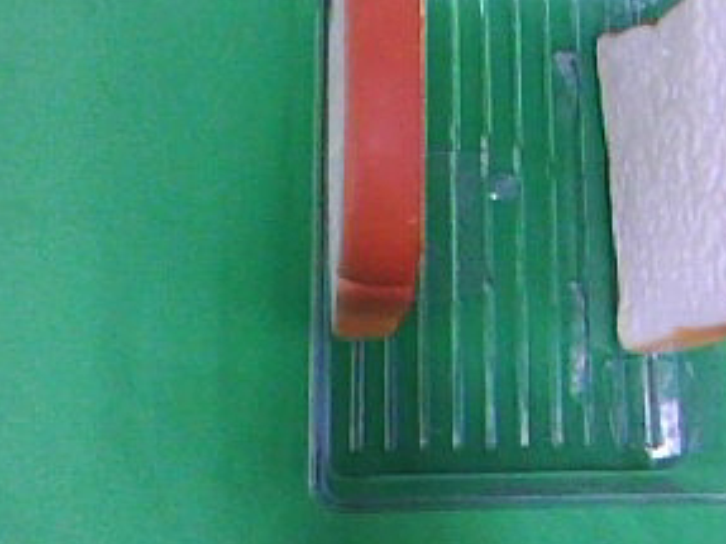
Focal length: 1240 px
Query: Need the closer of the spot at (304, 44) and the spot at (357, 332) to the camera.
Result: The spot at (357, 332)
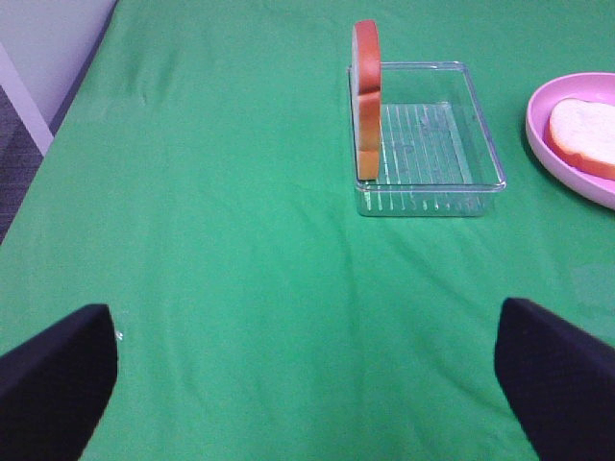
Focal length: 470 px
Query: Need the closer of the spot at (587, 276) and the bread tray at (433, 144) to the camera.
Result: The spot at (587, 276)
